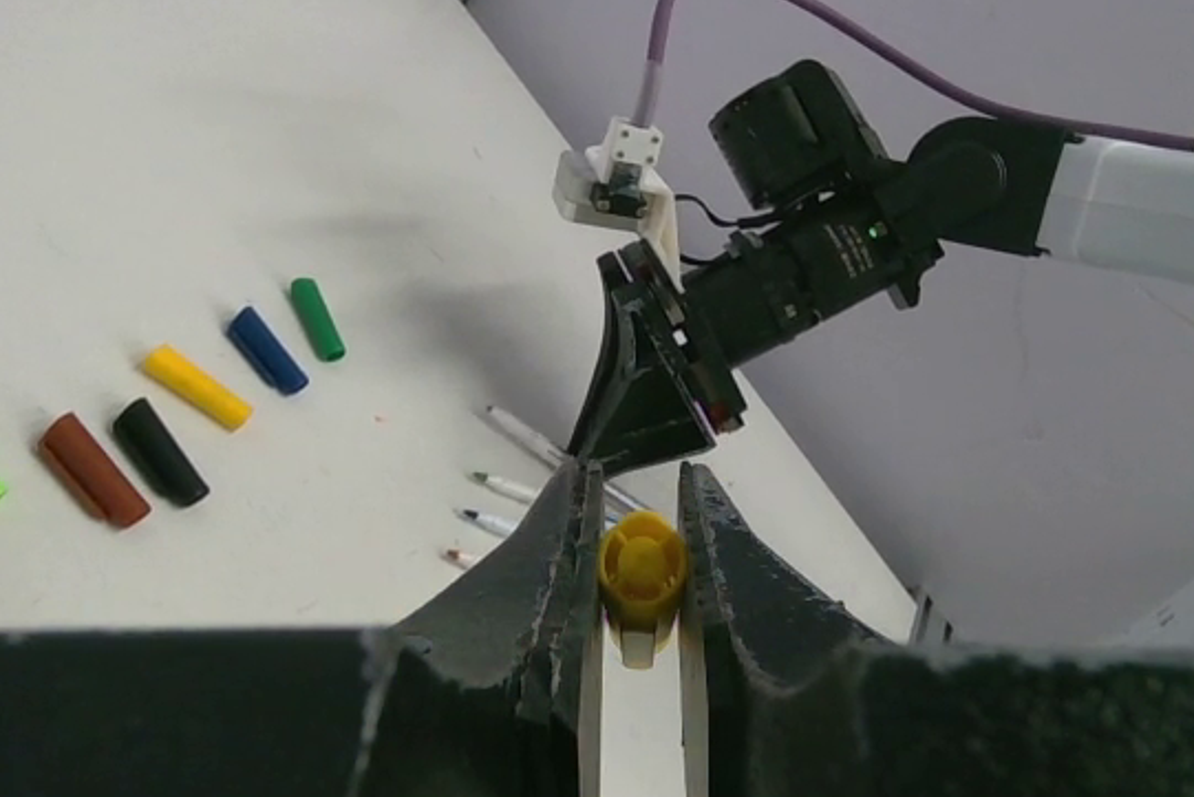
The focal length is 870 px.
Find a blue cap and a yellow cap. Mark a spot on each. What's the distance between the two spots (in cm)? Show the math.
Blue cap: at (254, 338), depth ≈ 36.5 cm
Yellow cap: at (166, 365), depth ≈ 32.4 cm
Difference in the image plane ≈ 1.9 cm
Depth difference = 36.5 - 32.4 = 4.1 cm
Total distance = √(difference in the image plane² + depth difference²) = √(1.9² + 4.1²) = 4.5 cm
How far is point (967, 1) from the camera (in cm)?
67.7
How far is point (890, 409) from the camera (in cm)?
76.6
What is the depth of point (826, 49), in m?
0.725
